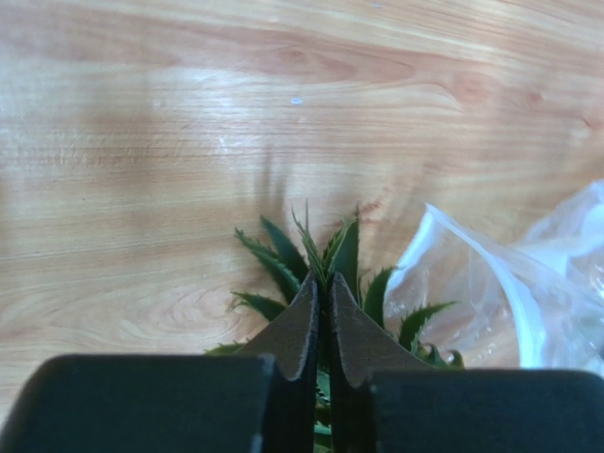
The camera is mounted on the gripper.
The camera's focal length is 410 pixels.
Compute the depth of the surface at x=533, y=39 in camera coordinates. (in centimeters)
It's roughly 18.5 centimeters from the lens.
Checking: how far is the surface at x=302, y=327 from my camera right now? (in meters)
It's roughly 0.094 meters from the lens.
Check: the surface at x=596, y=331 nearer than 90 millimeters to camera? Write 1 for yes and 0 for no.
0
